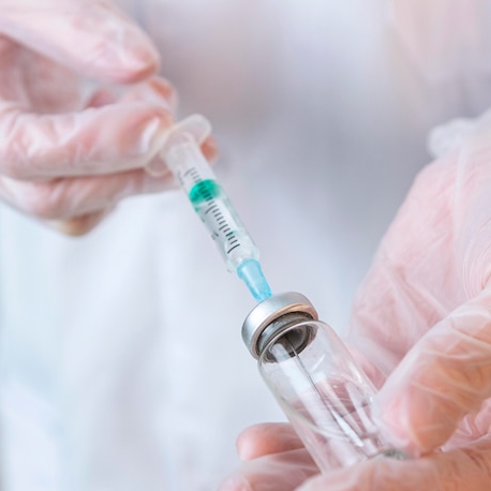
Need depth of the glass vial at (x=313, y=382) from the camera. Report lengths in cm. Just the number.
37.0
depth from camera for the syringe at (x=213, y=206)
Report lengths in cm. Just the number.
40.3
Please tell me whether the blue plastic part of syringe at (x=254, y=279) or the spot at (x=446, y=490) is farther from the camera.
blue plastic part of syringe at (x=254, y=279)
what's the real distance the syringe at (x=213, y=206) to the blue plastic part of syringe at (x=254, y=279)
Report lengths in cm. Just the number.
3.0
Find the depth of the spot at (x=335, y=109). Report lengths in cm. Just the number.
44.9
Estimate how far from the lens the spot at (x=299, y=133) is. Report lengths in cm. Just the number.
45.5
